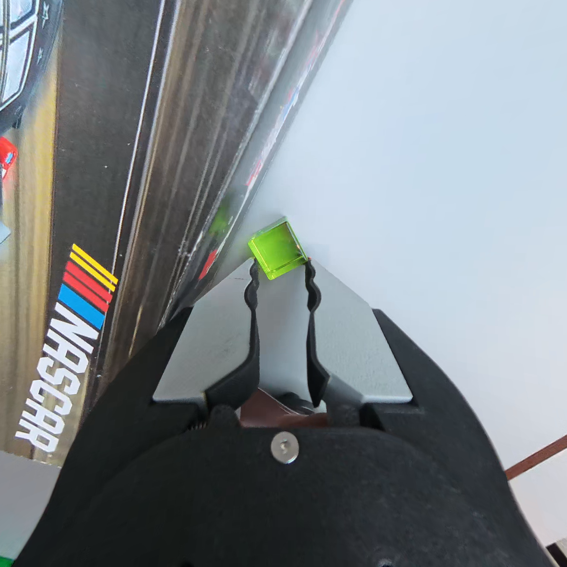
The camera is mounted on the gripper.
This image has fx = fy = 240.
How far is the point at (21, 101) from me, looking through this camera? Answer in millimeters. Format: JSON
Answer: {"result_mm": 67}
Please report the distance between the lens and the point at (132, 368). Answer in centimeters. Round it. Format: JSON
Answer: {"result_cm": 7}
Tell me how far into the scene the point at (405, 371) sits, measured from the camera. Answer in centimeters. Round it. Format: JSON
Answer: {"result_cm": 7}
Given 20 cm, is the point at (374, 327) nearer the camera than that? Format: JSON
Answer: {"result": true}
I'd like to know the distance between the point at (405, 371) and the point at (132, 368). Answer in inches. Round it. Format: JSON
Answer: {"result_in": 3}
